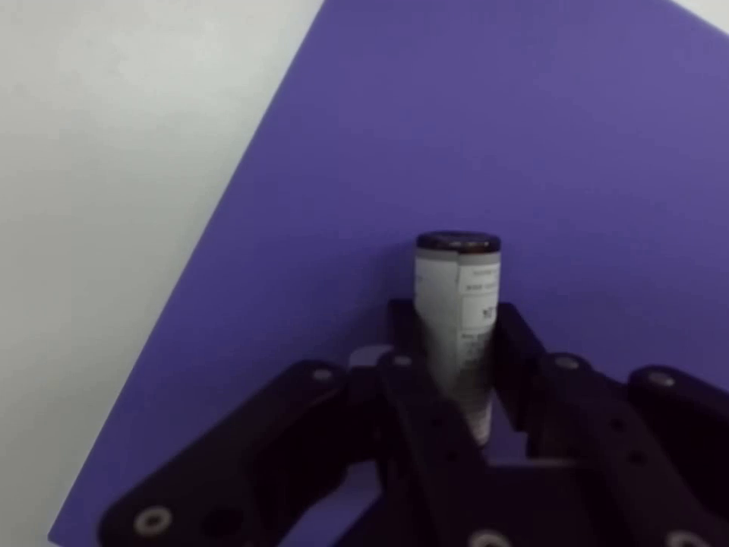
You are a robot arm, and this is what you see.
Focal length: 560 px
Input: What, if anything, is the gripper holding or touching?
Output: The gripper is holding a small cylindrical object with a dark top and a pale printed label.
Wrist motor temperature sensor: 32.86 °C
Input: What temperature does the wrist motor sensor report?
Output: The wrist motor sensor reports a temperature of 32.86 °C.
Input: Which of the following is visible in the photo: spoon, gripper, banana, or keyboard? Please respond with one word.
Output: Gripper
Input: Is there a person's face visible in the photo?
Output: No, there is no person's face visible in the photo.
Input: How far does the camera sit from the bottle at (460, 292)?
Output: 15.0 cm
